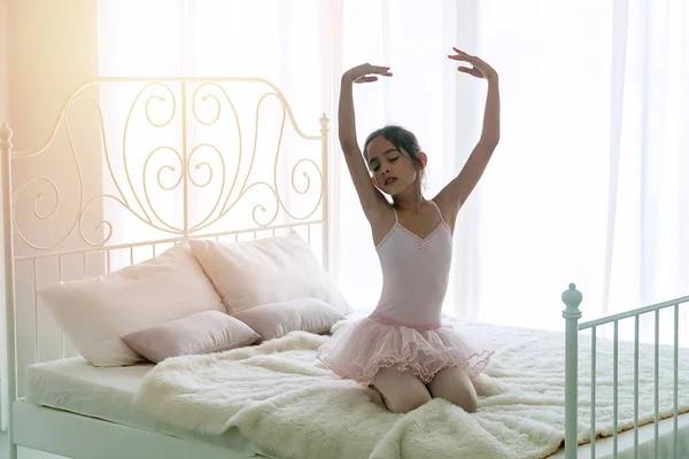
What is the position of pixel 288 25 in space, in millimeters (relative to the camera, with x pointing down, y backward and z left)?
(-869, -4348, 238)

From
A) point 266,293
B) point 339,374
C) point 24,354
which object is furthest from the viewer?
point 24,354

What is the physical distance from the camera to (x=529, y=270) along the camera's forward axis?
3.79 metres

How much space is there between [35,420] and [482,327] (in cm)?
138

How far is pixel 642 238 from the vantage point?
3492mm

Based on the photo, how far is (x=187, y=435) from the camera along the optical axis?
99.7 inches

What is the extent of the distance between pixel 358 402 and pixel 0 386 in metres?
1.86

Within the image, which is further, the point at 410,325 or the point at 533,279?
the point at 533,279

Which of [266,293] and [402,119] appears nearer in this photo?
[266,293]

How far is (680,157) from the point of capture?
3.42m

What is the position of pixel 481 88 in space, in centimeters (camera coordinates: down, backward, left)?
(-54, -388, -52)

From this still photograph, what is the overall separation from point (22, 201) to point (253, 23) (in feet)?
4.16

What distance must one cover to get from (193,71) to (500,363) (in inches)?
87.6

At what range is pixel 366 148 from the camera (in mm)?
2656

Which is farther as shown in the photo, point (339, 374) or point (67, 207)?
point (67, 207)

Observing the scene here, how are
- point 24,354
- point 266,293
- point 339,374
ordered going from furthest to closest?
point 24,354 → point 266,293 → point 339,374

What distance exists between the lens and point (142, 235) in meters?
4.33

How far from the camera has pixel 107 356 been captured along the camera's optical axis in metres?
2.85

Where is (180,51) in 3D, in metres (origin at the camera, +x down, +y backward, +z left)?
(-0.77, -4.39, 0.70)

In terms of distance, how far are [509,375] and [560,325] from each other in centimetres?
122

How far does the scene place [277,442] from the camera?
91.5 inches

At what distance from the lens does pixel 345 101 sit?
265 cm

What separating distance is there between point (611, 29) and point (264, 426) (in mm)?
2003
